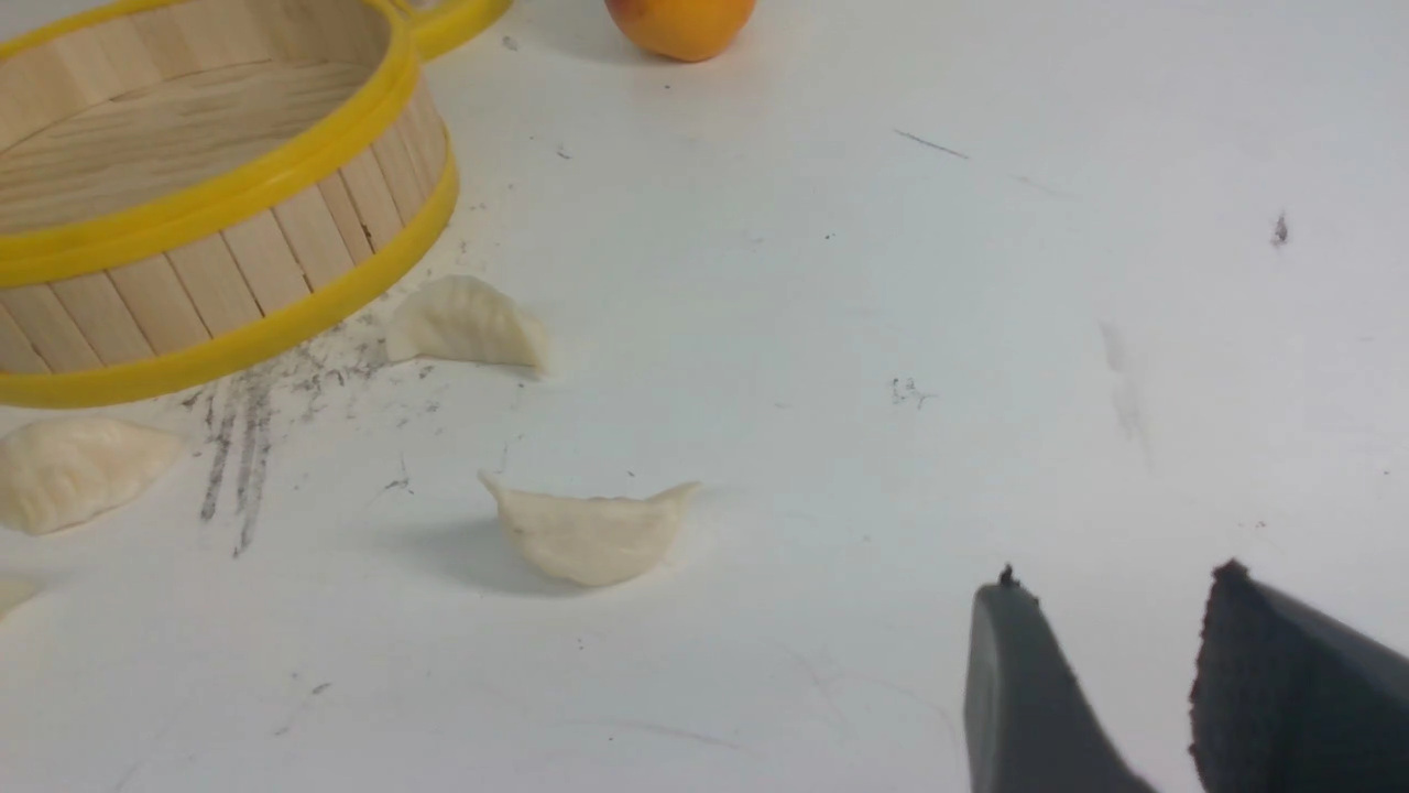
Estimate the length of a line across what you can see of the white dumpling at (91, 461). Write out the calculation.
True span ≈ 3.2 cm
Opposite edges: (91, 416), (91, 518)
Apparent span = 518 - 416 = 102 px
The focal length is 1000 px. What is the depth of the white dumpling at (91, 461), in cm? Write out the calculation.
Depth = focal length · true span / apparent span = 1000 · 3.2 / 102 = 31.4 cm
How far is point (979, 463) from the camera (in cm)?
29.2
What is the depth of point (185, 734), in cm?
25.7
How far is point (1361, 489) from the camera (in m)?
0.27
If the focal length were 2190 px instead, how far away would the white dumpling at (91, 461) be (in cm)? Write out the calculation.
Depth = focal length · true span / apparent span = 2190 · 3.2 / 102 = 68.7 cm
